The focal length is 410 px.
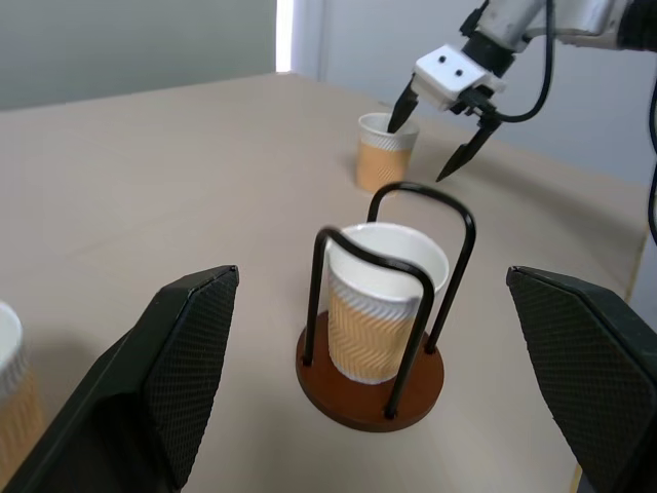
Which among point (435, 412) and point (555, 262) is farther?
point (555, 262)

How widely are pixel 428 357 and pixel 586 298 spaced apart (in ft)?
0.725

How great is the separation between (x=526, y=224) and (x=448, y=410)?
0.283 metres

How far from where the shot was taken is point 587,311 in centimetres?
7.2

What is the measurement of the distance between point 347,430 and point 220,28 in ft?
2.932

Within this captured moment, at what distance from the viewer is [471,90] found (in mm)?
367

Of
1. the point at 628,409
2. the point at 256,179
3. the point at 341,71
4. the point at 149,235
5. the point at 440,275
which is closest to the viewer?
the point at 628,409

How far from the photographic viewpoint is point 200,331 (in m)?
0.077

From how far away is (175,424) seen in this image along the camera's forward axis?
6.7 centimetres

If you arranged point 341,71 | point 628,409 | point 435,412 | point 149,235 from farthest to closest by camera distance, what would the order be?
point 341,71
point 149,235
point 435,412
point 628,409

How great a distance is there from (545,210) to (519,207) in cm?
3.4

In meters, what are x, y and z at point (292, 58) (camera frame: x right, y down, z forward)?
(-0.092, -0.476, 1.008)

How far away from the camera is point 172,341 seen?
0.066 meters

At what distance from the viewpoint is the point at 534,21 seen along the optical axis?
1.174ft

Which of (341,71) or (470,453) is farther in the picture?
(341,71)

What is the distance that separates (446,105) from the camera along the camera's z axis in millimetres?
381

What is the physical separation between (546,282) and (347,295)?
13.6cm

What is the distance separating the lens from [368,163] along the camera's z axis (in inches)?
18.58

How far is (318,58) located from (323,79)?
0.051 meters

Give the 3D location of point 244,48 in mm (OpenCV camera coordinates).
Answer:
(-194, -460, 927)

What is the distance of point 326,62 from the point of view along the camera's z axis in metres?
0.967

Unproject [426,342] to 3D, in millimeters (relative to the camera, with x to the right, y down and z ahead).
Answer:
(70, 68, 292)

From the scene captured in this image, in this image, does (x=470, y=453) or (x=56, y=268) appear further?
(x=56, y=268)
